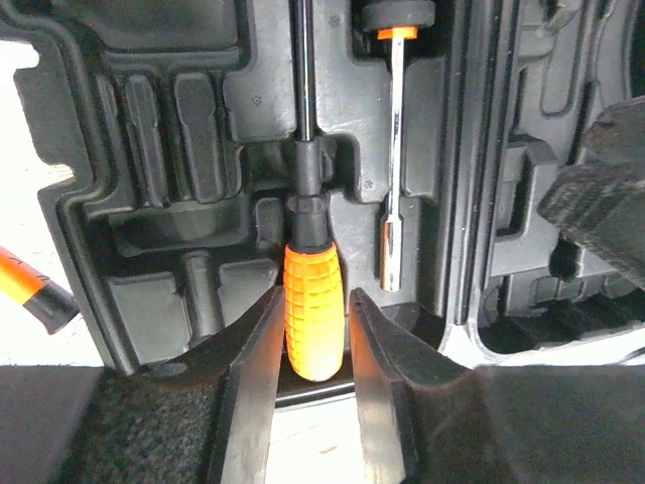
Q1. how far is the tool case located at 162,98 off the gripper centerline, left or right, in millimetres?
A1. Roughly 49 mm left.

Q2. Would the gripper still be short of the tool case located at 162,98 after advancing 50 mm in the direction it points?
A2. no

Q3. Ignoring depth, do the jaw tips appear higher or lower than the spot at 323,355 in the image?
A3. In the image, the jaw tips appear higher than the spot at 323,355.

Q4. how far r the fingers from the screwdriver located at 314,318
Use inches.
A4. 0.4 in, roughly.

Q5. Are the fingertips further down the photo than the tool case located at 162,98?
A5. Yes.

